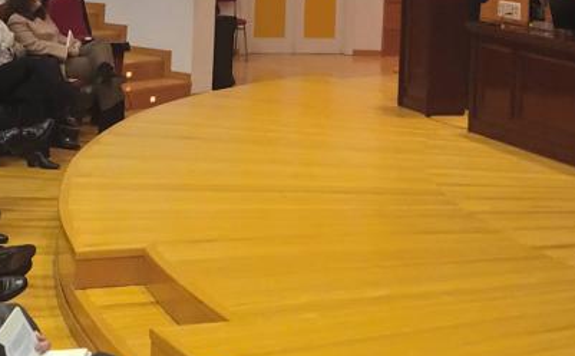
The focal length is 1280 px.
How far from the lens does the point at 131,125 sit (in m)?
6.55

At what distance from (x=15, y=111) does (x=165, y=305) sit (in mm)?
2737

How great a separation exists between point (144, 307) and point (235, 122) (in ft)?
8.97

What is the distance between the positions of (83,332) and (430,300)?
110cm

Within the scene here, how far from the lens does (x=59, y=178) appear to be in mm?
6445

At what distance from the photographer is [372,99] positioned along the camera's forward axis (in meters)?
7.61

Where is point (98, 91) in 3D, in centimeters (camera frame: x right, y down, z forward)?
(-107, -49, 722)

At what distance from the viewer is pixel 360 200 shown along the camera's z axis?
5003 millimetres

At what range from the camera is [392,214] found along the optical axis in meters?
4.80

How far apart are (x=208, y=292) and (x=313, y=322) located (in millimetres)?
373

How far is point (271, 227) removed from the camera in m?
4.55

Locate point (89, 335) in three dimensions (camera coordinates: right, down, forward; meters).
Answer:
(-0.61, 0.48, 3.95)

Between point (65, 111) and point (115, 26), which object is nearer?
point (65, 111)

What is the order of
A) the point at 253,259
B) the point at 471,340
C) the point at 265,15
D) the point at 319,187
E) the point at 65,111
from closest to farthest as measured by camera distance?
the point at 471,340, the point at 253,259, the point at 319,187, the point at 65,111, the point at 265,15

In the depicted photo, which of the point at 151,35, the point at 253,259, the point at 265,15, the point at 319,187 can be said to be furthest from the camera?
the point at 265,15

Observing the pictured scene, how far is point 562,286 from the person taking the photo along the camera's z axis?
396 cm

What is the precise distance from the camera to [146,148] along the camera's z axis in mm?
5932

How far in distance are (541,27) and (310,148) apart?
1.24 meters

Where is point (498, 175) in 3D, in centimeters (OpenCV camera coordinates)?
(90, -1, 553)

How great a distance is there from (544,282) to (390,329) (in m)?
0.70

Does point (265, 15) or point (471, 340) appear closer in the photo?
point (471, 340)

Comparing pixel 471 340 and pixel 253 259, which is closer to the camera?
pixel 471 340

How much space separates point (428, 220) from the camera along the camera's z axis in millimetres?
4720
